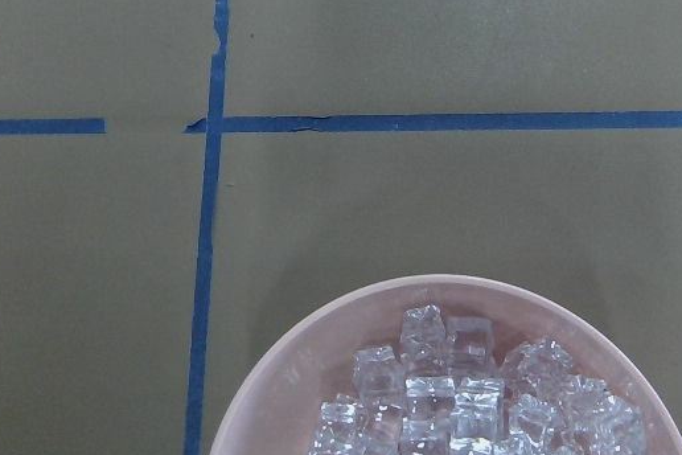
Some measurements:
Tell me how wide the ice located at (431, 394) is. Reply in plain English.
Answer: 2.4cm
